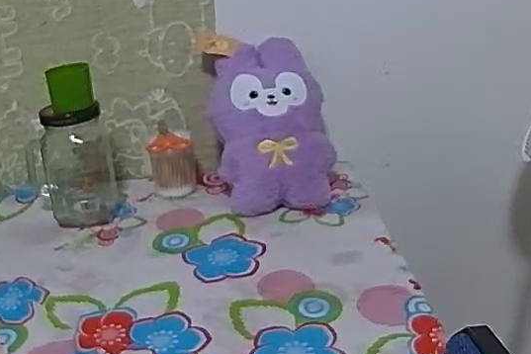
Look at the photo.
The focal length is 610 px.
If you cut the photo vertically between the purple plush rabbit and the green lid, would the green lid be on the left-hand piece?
yes
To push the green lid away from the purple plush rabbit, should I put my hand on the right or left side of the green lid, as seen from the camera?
right
